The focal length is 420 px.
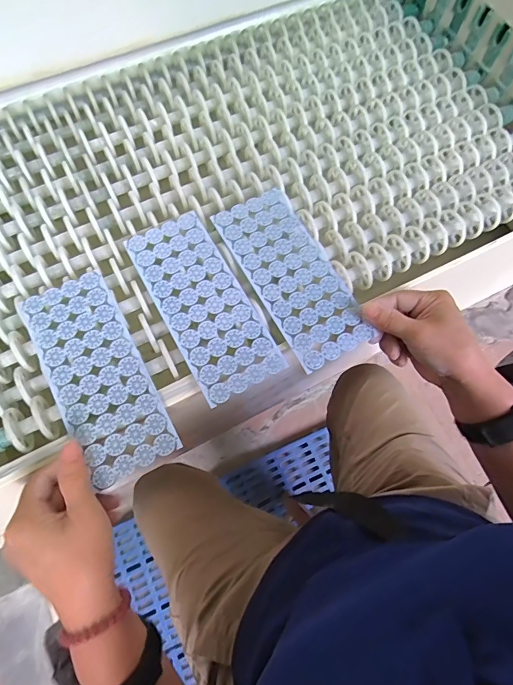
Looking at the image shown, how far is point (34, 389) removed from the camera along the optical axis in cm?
37.9

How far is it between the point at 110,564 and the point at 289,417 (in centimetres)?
100.3

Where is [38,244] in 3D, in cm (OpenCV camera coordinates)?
(-22.7, -10.2, 43.3)

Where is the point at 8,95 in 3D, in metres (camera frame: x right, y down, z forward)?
(-0.301, -0.300, 0.505)

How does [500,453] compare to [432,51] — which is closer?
[500,453]

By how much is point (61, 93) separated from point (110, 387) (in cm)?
37.7

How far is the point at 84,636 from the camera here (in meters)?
0.283

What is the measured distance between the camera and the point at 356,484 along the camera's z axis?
56.6 centimetres

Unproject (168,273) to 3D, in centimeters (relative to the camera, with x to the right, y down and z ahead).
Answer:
(-8.5, -6.7, 40.3)

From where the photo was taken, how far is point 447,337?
0.361m

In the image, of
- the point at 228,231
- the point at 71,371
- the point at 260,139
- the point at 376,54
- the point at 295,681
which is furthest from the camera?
the point at 376,54

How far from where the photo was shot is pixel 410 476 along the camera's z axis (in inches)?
20.69

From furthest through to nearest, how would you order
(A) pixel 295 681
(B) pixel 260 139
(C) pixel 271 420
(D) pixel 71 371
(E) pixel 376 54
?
(C) pixel 271 420, (E) pixel 376 54, (B) pixel 260 139, (D) pixel 71 371, (A) pixel 295 681

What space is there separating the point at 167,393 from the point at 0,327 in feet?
0.562

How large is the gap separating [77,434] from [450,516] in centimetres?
36.6

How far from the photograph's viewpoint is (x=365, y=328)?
1.272 ft

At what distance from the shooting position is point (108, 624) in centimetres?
28.7

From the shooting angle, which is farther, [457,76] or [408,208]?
[457,76]

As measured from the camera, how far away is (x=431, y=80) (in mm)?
526

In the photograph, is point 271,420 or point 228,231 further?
point 271,420

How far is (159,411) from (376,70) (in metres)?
0.501

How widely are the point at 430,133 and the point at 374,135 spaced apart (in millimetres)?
67

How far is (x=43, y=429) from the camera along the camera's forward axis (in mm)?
356
